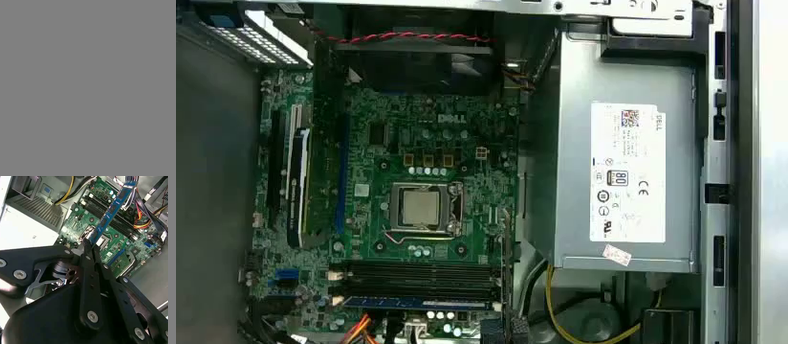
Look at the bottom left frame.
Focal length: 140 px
1. How far into the scene is the spot at pixel column 156, row 205, counting from the camera (cm)? Leave out the unit.
31.4
2. How distant is the green motherboard at column 83, row 222 from the stick at column 114, row 208 (cm)? Leave out the unit.
18.5
3. Looking at this photo, would you say the stick at column 114, row 208 is nearer to the camera than the green motherboard at column 83, row 222?
Yes
4. Say the depth of the spot at pixel column 62, row 203. In cm, please. Leave out the unit.
32.0
5. Please tell me the depth of the spot at pixel column 62, row 296 as seen from the camera. In cm, please. Leave out the unit.
7.5
